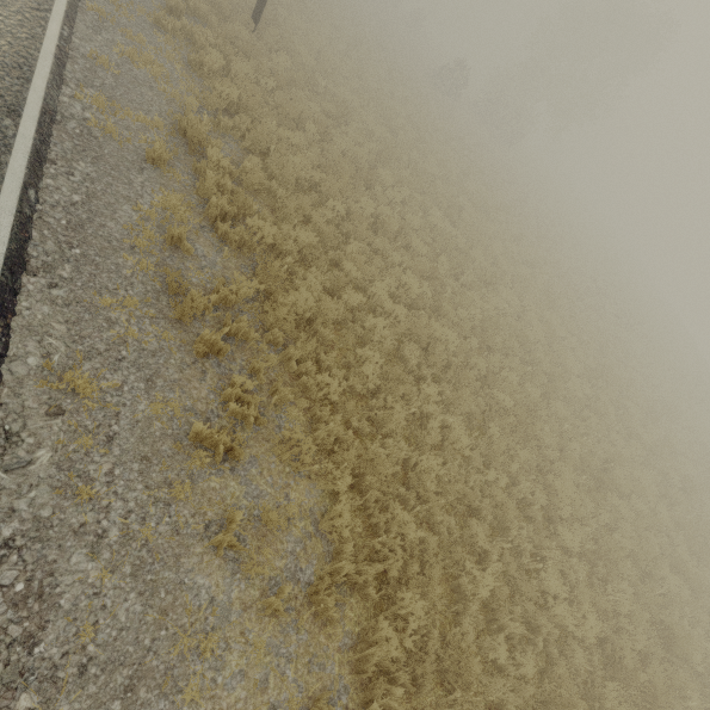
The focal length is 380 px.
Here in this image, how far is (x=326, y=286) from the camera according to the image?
800cm

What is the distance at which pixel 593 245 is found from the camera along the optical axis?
3398 centimetres

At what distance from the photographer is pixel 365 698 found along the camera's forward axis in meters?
4.14

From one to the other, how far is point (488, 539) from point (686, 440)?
55.3 ft

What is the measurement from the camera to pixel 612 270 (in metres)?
32.2

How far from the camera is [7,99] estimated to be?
5601 millimetres

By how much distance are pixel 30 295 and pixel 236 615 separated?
4.24m

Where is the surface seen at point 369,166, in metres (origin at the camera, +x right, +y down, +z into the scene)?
(0.50, -6.49, 13.25)

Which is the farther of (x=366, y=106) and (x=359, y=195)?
(x=366, y=106)

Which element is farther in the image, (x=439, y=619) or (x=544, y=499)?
(x=544, y=499)

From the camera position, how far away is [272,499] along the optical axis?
15.7 ft

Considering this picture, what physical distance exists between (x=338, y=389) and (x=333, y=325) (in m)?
1.97

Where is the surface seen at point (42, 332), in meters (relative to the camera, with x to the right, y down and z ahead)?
(-3.51, -0.25, 4.29)

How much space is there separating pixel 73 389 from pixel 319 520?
10.9 feet

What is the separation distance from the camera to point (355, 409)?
676 centimetres

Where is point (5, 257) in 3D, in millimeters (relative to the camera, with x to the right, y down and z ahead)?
(-4005, -1120, 4386)

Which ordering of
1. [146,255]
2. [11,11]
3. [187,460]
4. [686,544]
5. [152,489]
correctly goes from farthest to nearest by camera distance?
[686,544] → [11,11] → [146,255] → [187,460] → [152,489]

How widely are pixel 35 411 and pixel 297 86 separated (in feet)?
43.5

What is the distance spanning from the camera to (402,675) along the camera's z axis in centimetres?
445

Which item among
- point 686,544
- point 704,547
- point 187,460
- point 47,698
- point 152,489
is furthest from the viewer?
point 704,547

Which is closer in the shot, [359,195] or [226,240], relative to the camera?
[226,240]
